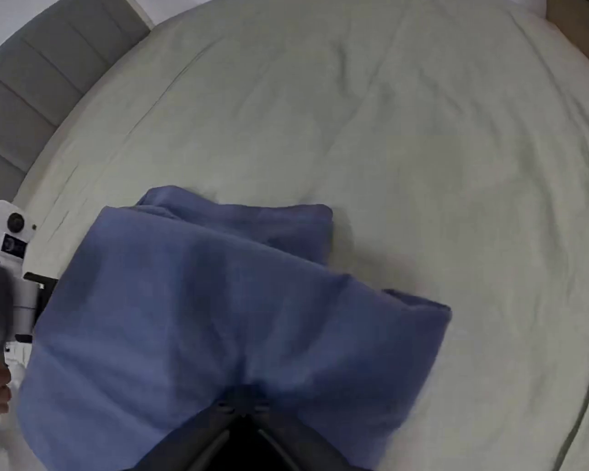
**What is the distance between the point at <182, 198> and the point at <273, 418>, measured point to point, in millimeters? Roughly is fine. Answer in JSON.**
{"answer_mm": 155}

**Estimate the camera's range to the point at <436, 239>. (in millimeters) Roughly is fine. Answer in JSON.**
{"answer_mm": 130}

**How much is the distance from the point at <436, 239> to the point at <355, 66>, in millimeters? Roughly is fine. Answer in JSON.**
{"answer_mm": 187}

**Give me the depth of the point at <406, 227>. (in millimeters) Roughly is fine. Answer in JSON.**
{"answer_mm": 137}

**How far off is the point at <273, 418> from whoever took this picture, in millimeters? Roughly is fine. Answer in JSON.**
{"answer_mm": 70}

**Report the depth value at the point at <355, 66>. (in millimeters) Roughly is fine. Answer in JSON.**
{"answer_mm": 220}

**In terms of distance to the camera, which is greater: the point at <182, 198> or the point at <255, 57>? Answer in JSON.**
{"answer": "point at <255, 57>"}

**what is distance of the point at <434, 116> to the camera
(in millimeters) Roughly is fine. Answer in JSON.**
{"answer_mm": 171}

